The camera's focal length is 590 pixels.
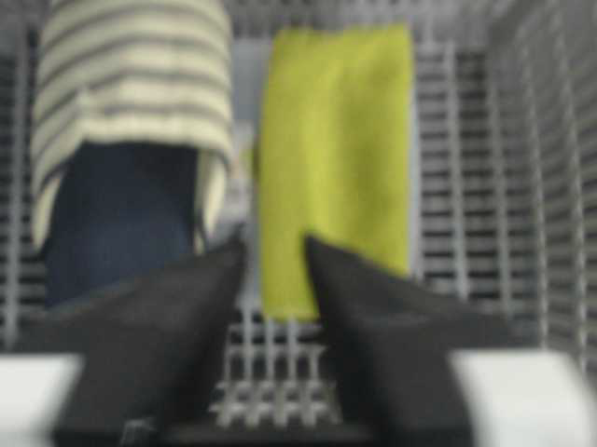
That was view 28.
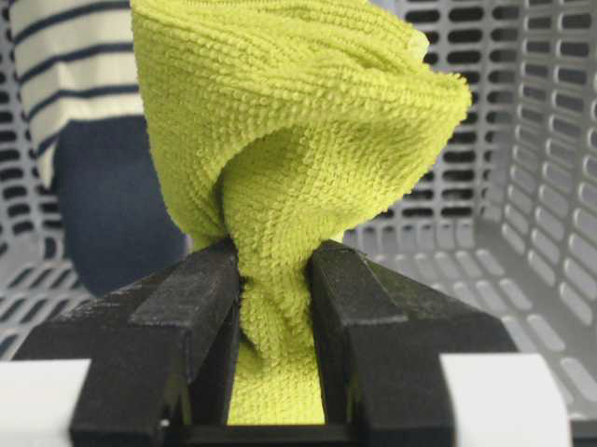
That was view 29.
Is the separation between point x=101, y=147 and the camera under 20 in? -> yep
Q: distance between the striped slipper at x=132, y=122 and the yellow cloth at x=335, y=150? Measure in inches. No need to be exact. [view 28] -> 4 in
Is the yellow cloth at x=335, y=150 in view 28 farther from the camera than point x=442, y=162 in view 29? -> nope
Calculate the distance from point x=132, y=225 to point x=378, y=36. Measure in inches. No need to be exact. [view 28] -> 6 in
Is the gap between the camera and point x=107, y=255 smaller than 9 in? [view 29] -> nope
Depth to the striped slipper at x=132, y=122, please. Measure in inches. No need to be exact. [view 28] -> 11 in
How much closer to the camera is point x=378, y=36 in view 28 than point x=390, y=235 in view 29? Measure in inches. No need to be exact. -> 6 in
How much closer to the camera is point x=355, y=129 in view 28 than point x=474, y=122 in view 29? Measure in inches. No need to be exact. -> 5 in
